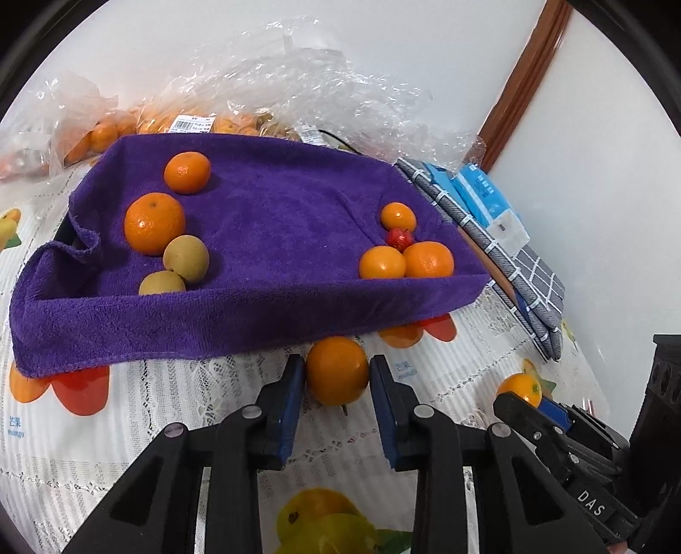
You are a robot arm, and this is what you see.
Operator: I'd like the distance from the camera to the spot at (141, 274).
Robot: It's roughly 122mm from the lens.
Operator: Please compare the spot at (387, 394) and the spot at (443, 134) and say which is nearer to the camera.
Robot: Closer: the spot at (387, 394)
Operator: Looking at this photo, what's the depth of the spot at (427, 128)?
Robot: Looks like 460mm.
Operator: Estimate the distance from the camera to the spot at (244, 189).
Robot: 209mm from the camera.
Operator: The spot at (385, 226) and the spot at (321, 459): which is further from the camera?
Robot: It would be the spot at (385, 226).
